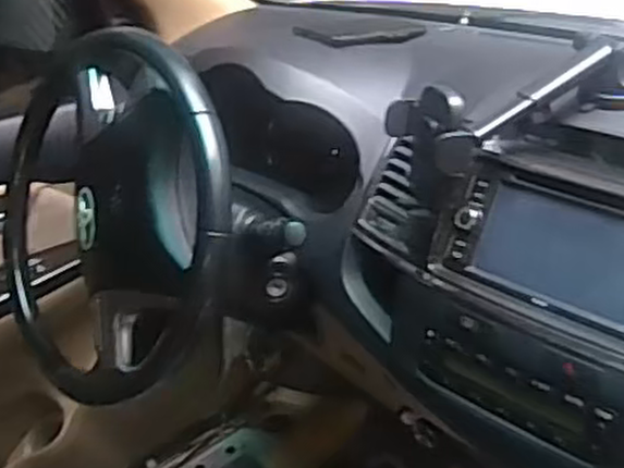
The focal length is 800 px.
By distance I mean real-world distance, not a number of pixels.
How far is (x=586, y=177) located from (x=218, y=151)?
30.8 cm

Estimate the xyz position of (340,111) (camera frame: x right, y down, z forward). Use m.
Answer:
(0.028, -0.121, 0.811)

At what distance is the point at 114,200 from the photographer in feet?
2.524

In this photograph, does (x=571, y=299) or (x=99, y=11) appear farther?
(x=99, y=11)

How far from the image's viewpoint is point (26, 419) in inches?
49.83

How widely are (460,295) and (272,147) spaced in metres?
0.399

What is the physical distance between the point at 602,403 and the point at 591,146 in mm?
269

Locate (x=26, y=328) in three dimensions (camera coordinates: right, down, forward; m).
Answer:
(-0.317, 0.104, 0.874)

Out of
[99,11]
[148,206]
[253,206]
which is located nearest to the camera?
[148,206]

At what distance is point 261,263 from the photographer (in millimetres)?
868

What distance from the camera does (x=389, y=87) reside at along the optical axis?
2.788ft

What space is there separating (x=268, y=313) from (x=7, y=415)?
23.90 inches

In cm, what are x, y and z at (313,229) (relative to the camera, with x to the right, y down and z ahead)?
(0.1, -0.5, 86.2)

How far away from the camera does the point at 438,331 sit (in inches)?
28.20

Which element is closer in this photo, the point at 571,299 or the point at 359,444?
the point at 571,299

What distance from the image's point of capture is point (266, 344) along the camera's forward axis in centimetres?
143.1

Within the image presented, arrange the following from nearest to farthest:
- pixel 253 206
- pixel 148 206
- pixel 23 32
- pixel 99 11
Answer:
pixel 148 206, pixel 253 206, pixel 99 11, pixel 23 32

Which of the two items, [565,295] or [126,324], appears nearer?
[565,295]

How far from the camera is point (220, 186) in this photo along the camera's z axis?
69.3cm

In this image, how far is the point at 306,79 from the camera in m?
0.824

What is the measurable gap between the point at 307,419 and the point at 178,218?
2.663 feet

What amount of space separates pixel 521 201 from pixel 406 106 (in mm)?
127

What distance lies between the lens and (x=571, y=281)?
2.147 ft
